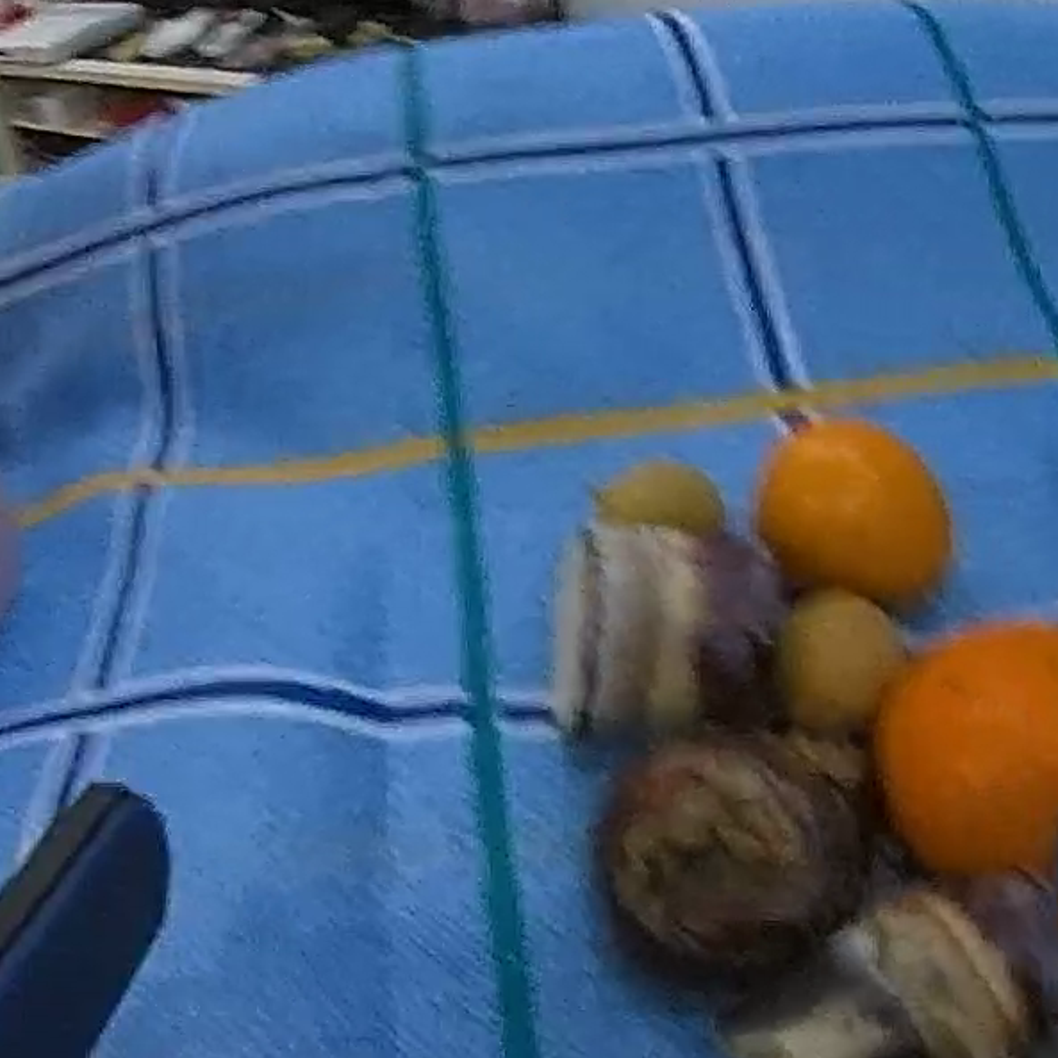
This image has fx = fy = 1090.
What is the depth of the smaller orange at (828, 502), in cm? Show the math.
True size ≈ 3.9 cm
Edge pixels: (759, 488), (951, 528)
Size in pixels = √((951 - 759)² + (528 - 488)²) = 196 px
Depth = focal length × true size / size in pixels = 1090 × 3.9 / 196 = 21.7 cm
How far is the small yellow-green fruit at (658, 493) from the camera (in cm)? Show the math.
True size ≈ 2.3 cm
Edge pixels: (603, 486), (723, 502)
Size in pixels = √((723 - 603)² + (502 - 486)²) = 121 px
Depth = focal length × true size / size in pixels = 1090 × 2.3 / 121 = 20.7 cm
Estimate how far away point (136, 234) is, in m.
0.28
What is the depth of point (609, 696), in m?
0.18
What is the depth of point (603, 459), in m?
0.25
